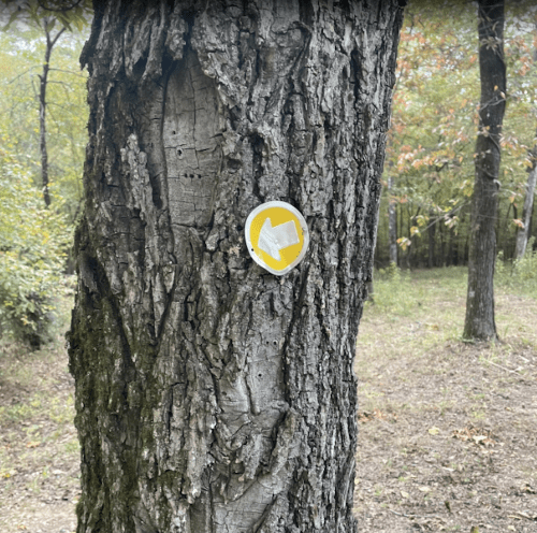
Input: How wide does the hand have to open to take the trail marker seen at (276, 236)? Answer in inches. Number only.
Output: 3.4
